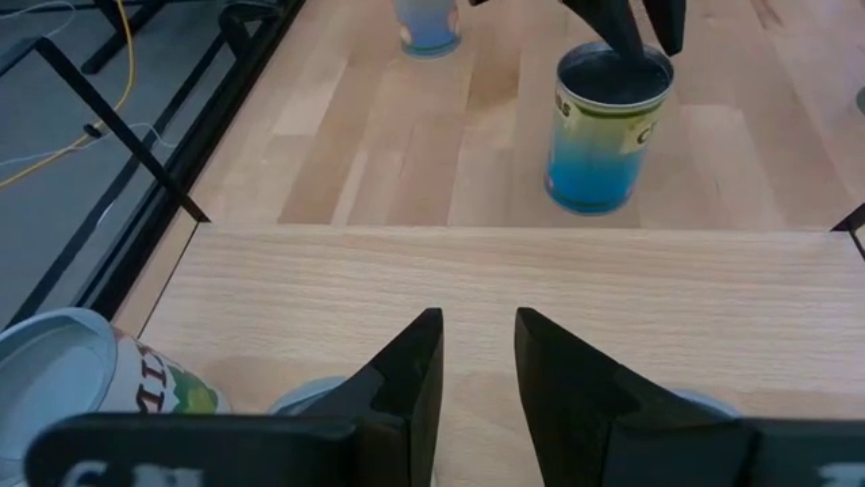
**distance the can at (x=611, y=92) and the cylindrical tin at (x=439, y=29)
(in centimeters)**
About 25.7cm apart.

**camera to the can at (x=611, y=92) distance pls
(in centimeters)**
Its depth is about 25.1cm.

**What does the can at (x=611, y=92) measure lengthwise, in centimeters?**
About 10.7cm, I think.

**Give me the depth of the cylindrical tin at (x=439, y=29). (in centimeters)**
44.7cm from the camera.

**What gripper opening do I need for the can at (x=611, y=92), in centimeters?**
Probably around 5.8cm.

